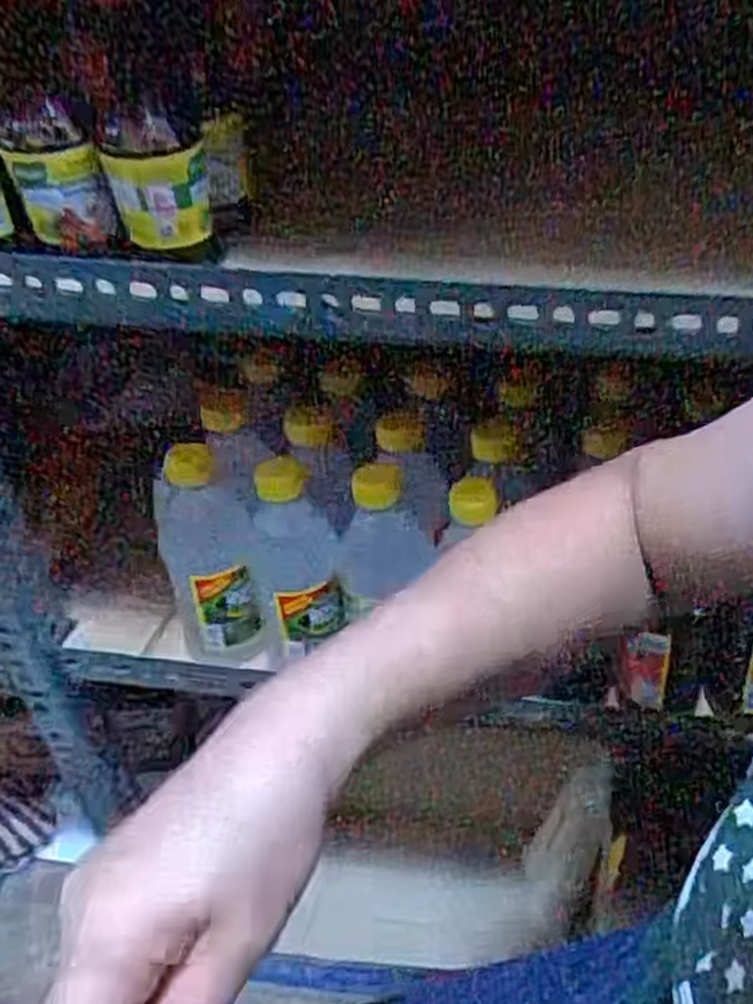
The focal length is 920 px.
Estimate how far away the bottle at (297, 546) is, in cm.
62.5
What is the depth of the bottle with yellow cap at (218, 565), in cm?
63.9
